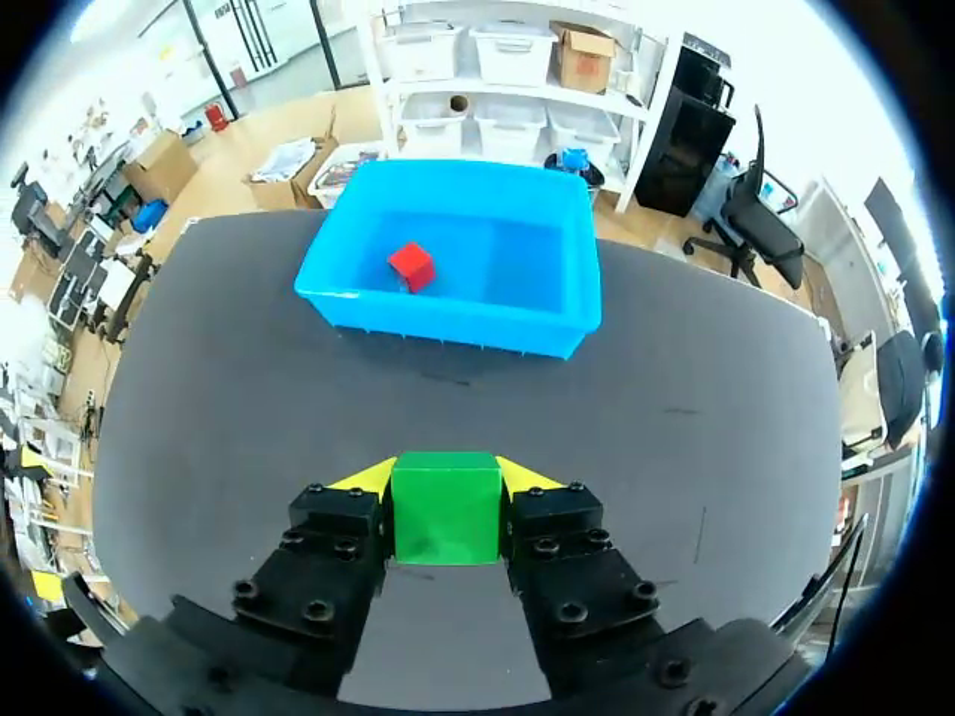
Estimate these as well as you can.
Question: By the rule that equal-sized things look smaller with distance, which of two equal-sized objects at these positions would seem smallest, the red cube at 411,267 or the green cube at 445,509?
Answer: The red cube.

Question: Judging sizes from this photo as if everything were the same distance away, would you underestimate or overestimate the size of the green cube at 445,509 relative to the red cube at 411,267?
Answer: Overestimate.

